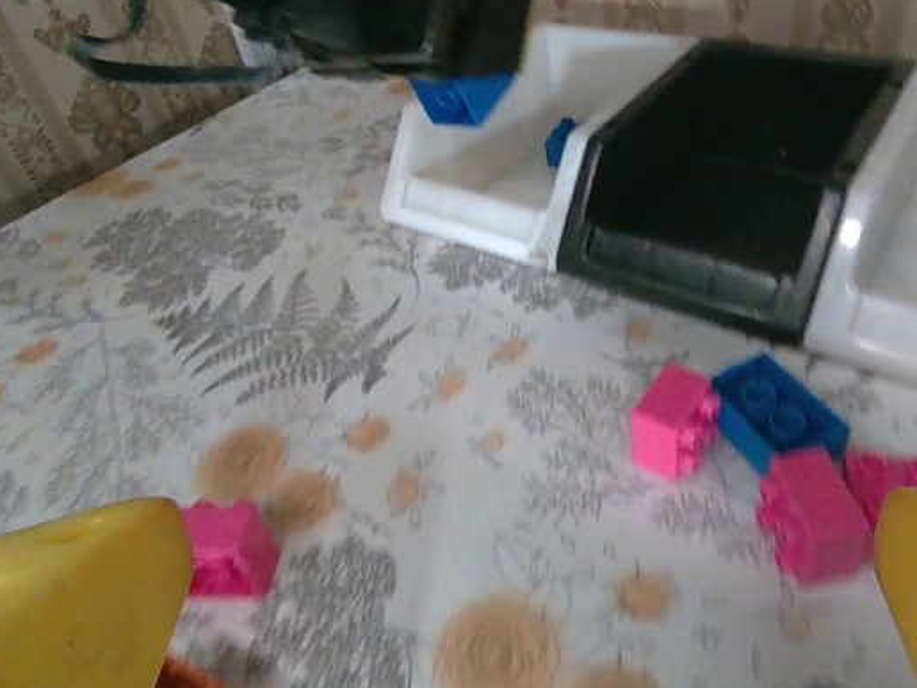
**Would the pink brick at [825, 537] be to the left of the fingers in this picture? Answer in JSON.**
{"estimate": false}

**Should the robot move its gripper left or right to line up with the blue lego at [770, 416]? Answer in JSON.**
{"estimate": "right"}

**Ignoring left and right, is the blue lego at [770, 416] up or down from the pink brick at [825, 537] in the picture? Answer in JSON.**
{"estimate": "up"}

